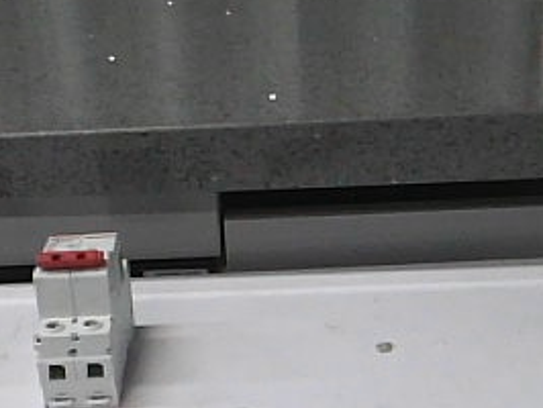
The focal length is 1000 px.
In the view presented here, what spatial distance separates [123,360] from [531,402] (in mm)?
193

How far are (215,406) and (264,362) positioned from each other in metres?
0.044

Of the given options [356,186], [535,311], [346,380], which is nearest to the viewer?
[346,380]

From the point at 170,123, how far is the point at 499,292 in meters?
0.204

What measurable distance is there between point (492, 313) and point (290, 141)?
5.56 inches

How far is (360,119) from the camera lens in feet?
1.797

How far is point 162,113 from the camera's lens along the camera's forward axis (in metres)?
0.573

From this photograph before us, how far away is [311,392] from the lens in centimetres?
47.9

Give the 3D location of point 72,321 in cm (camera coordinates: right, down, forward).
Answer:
(-9.3, 5.5, 46.3)

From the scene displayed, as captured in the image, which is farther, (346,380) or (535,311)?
(535,311)

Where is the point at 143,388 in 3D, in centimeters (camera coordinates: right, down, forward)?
(-6.2, 9.0, 48.7)

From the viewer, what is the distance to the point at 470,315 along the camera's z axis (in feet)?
1.768

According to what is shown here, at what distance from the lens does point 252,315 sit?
21.63 inches

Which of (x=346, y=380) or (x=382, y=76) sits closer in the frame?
(x=346, y=380)

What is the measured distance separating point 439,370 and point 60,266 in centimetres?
18.9

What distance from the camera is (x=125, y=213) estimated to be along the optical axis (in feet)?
1.908

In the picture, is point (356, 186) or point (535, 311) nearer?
point (535, 311)

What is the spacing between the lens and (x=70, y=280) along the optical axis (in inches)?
18.13

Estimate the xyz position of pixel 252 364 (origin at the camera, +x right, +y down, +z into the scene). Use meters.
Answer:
(-0.010, 0.081, 0.504)

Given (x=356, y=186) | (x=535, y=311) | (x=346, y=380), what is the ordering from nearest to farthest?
(x=346, y=380) < (x=535, y=311) < (x=356, y=186)

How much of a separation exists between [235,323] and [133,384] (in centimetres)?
7.4

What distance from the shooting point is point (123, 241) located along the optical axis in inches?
23.26

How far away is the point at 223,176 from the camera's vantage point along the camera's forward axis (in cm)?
55.9
